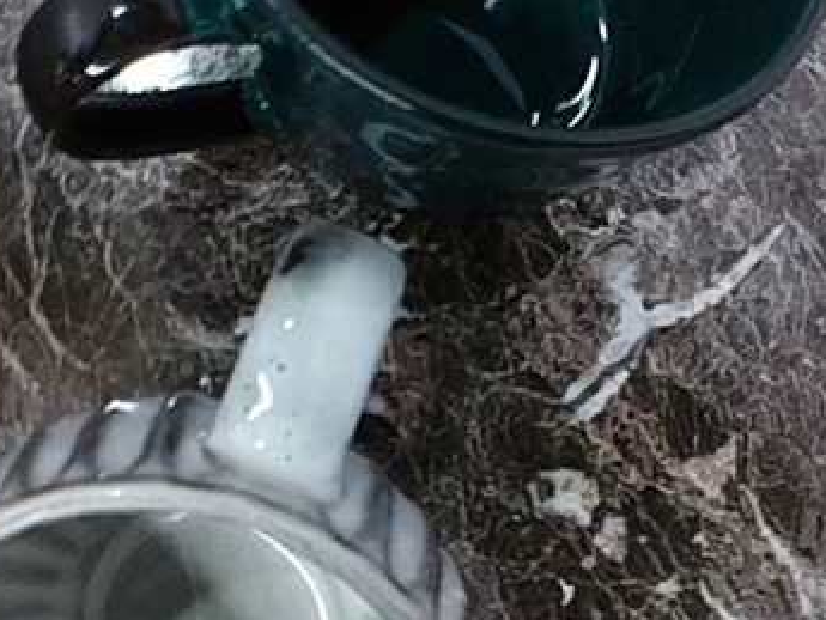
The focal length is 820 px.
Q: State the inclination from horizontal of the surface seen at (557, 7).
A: 16 degrees.
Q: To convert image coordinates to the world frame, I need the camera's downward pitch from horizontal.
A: 83 degrees.
